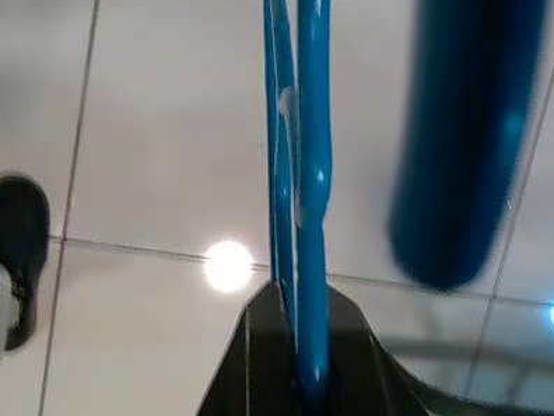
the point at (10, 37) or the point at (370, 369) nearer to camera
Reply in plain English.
Of the point at (10, 37) and the point at (370, 369), the shallower in depth is the point at (370, 369).
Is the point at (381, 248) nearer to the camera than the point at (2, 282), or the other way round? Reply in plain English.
When the point at (2, 282) and the point at (381, 248) are compared by distance to the camera, the closer is the point at (2, 282).
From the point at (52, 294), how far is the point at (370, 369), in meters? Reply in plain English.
The distance from the point at (52, 294) to the point at (370, 369) is 0.615 metres.
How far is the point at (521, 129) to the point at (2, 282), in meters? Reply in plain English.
distance from the point at (521, 129) to the point at (2, 282) is roughly 0.598 metres
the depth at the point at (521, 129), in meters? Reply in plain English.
From the viewpoint of this photo, the point at (521, 129) is 0.699 metres away.
